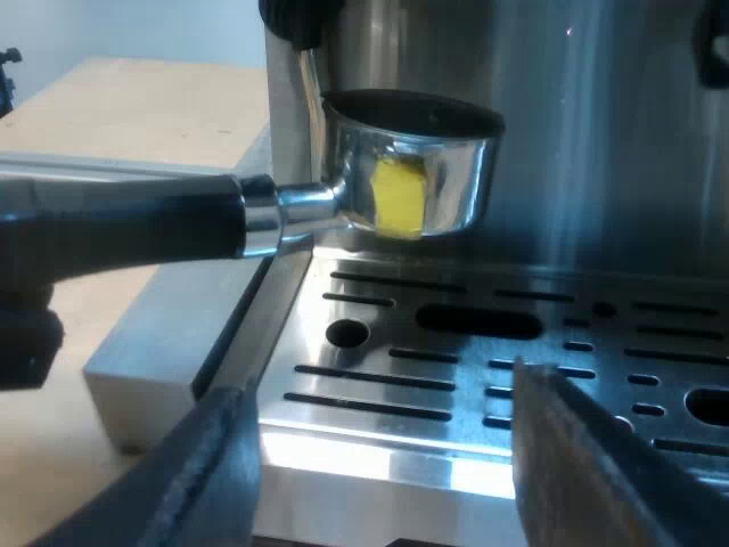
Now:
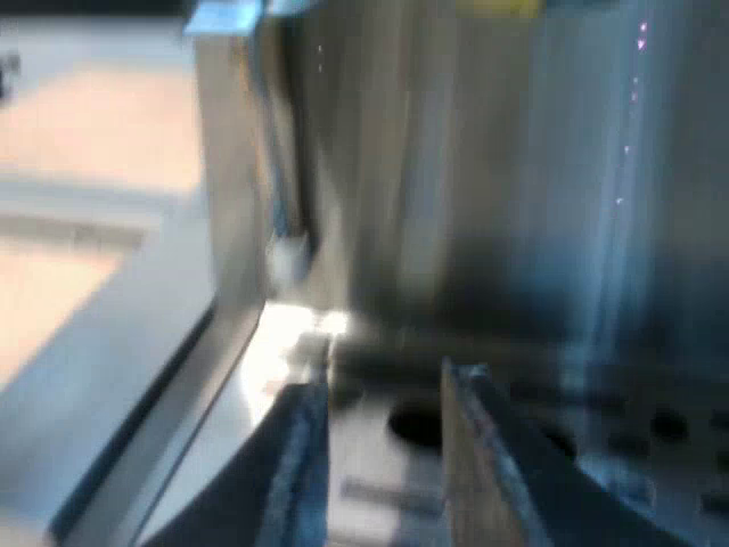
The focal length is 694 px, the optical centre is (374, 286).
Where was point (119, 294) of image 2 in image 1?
hidden
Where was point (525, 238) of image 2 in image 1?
[505, 187]
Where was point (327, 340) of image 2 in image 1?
[364, 265]
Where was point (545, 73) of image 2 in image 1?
[517, 73]
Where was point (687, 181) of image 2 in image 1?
[612, 144]
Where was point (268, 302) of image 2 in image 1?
[318, 241]
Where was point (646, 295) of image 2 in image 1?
[588, 224]
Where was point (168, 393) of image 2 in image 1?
[253, 306]
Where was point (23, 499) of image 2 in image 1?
[169, 375]
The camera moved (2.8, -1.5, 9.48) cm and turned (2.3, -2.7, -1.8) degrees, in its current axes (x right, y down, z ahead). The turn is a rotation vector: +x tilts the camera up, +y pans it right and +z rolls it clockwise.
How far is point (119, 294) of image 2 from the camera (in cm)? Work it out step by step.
Same point in image 1: hidden, so can't triangulate
Depth ≈ 28.9 cm
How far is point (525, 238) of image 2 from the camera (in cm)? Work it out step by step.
Same point in image 1: (505, 187)
Lens distortion: small
With the camera's turn undone = (505, 187) rotated by (-2.3, 2.7, 1.8) degrees = (541, 219)
Disparity in y = 219 - 238 = -19 px
Pixels from centre = 219 - 286 = -67 px
Depth = (focal length * move down - pixels from centre * move ahead) / disparity = (694 * (-1.5) - (-67) * 9.48) / (-19) = (-1041 - (-635.16)) / (-19) = -405.84 / (-19) = 21.4 cm
